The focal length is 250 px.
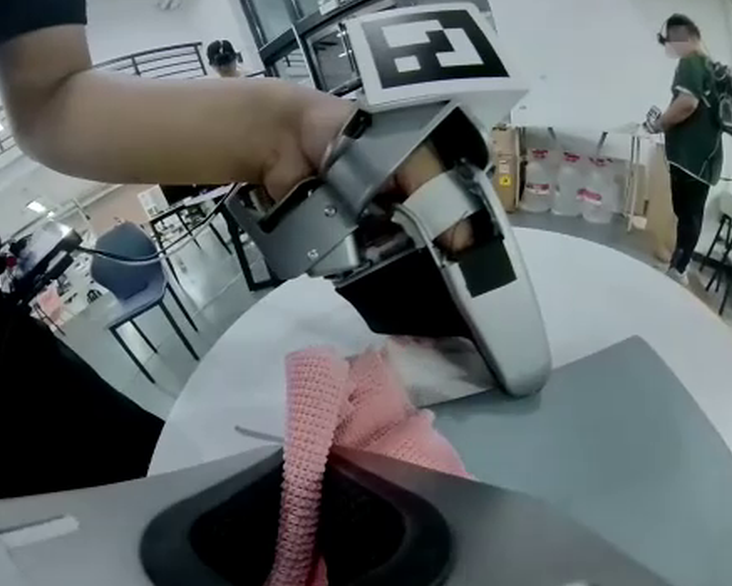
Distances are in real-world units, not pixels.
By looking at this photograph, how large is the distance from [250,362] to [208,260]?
10.054 feet

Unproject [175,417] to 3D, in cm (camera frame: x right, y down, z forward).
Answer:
(-13.1, 8.8, 13.1)

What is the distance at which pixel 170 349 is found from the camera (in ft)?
4.433

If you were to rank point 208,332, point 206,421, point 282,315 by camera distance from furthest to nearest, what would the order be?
1. point 208,332
2. point 282,315
3. point 206,421

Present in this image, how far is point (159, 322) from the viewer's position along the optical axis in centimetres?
166.8

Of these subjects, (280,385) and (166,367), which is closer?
(280,385)

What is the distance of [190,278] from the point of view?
7.618 feet

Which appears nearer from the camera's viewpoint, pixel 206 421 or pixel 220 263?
pixel 206 421

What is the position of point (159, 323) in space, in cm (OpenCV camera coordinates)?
(-169.1, 23.0, 164.2)

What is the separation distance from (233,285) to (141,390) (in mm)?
1155

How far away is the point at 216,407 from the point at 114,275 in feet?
5.404

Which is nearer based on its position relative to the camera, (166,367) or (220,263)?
(166,367)

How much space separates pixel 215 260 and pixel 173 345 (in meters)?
1.495

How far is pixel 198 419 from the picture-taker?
131mm

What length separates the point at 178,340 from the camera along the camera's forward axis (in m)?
1.419

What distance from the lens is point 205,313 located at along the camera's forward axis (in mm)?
1684

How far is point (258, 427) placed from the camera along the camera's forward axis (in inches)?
4.98

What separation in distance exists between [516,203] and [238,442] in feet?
9.427

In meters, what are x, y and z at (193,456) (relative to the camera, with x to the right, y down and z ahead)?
(-0.098, 0.097, 0.108)

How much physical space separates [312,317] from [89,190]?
8.500 meters

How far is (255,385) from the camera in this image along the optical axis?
15.5cm

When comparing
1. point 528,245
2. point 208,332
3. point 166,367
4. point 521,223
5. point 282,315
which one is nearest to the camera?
point 282,315

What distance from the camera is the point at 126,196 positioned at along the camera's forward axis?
5.043 meters
